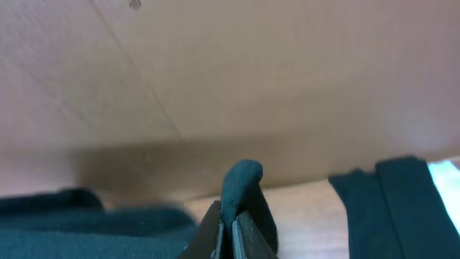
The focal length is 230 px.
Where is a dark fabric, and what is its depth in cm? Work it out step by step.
Pixel: (401, 227)
Edge pixels: (349, 229), (442, 204)
Size in the image = sqrt((442 - 349)^2 + (229 - 204)^2) = 96 px
True size: about 20.3 cm
Distance from the camera = focal length * true size / size in the image = 230 * 20.3 / 96 = 48.6 cm
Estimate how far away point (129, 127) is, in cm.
45.3
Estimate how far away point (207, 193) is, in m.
0.684
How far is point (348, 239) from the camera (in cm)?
52.5
